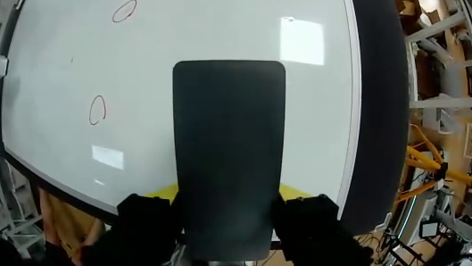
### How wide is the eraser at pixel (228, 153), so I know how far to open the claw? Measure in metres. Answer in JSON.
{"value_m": 0.050}

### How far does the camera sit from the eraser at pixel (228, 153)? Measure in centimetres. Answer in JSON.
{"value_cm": 8.4}

